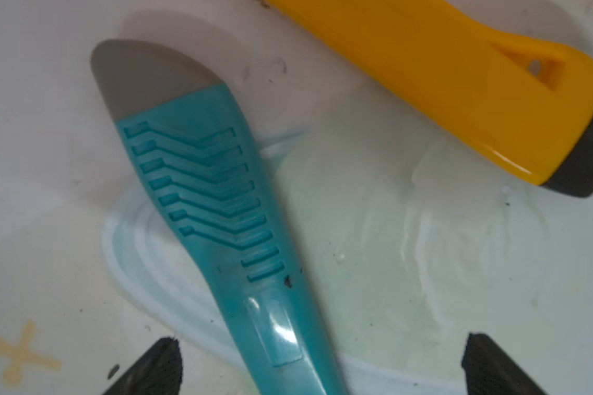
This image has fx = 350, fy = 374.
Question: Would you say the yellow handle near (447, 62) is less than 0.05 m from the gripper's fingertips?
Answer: No.

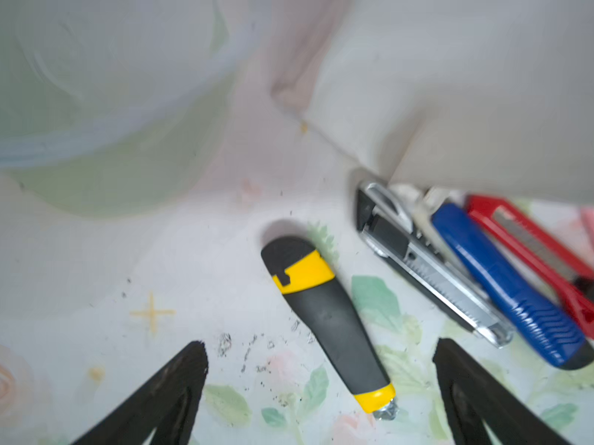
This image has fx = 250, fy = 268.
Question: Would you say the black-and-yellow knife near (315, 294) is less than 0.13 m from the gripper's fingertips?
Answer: Yes.

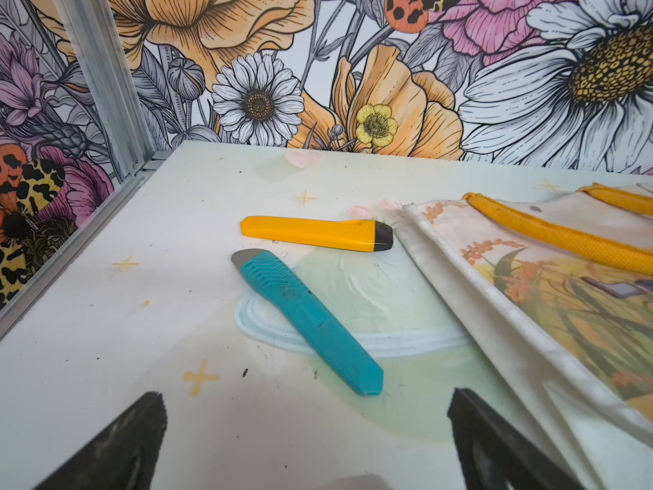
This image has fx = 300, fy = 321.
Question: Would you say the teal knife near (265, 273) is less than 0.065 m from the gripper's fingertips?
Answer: No.

